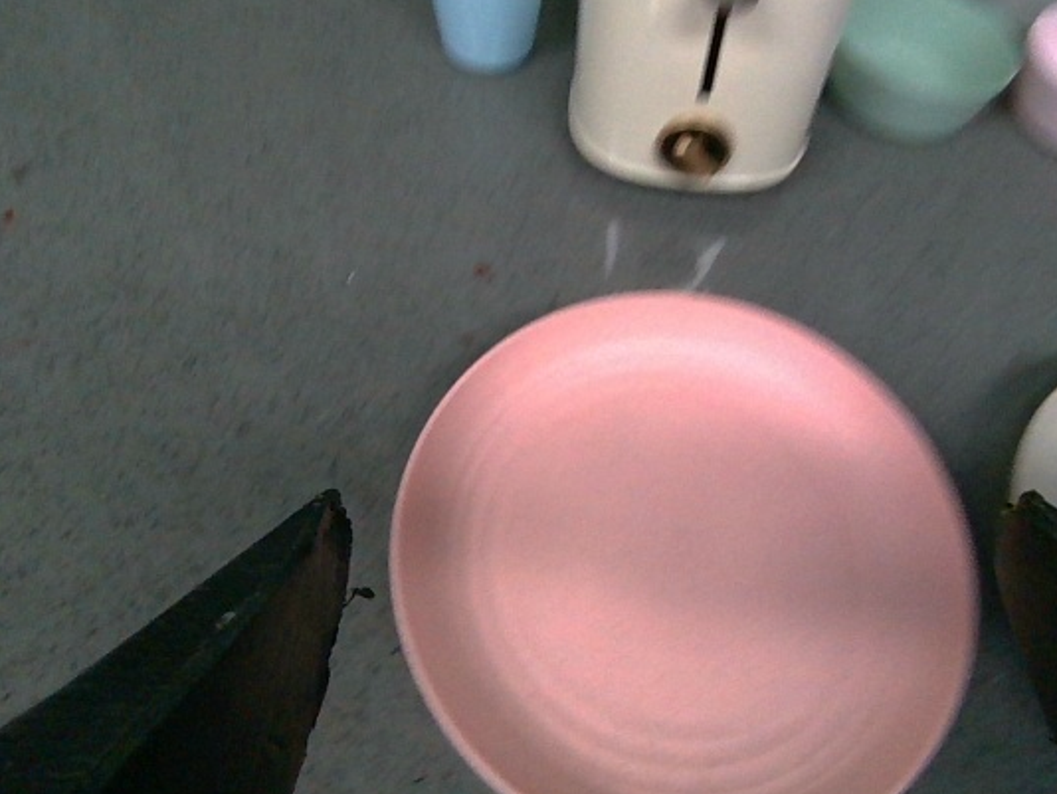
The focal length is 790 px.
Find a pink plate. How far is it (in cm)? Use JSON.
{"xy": [679, 553], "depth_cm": 32.7}
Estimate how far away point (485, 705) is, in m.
0.275
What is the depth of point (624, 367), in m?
0.376
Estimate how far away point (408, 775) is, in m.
0.272
